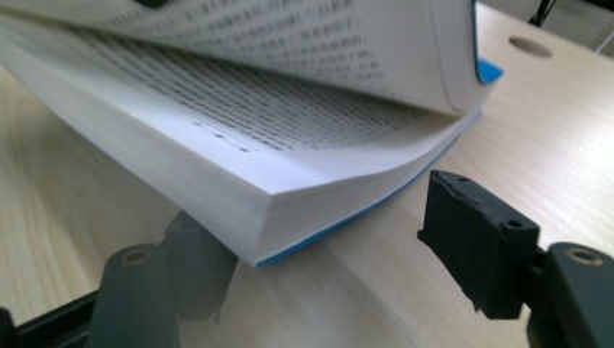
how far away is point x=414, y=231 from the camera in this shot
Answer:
Relative to the camera, point x=414, y=231 sits at a depth of 154 mm.
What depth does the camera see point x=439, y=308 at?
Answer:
The distance from the camera to point x=439, y=308 comes out to 129 mm.
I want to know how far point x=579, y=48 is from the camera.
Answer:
Looking through the camera, point x=579, y=48 is about 380 mm away.
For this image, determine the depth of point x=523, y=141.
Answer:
The depth of point x=523, y=141 is 222 mm.
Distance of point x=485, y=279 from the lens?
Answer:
Along the camera's viewing axis, point x=485, y=279 is 70 mm out.
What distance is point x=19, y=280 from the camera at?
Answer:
In this image, the depth of point x=19, y=280 is roughly 110 mm.
